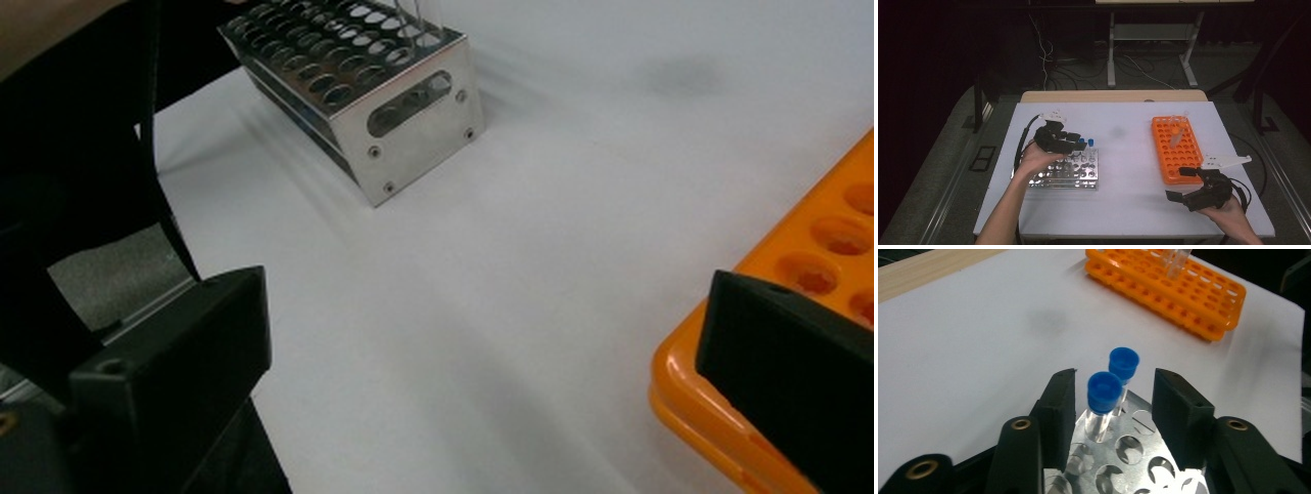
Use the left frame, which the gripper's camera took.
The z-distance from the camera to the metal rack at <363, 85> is 264 mm.
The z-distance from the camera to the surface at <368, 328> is 246 mm.
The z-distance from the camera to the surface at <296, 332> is 257 mm.
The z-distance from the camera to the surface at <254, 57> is 338 mm.
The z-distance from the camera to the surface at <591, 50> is 357 mm.
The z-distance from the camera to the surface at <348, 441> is 209 mm.
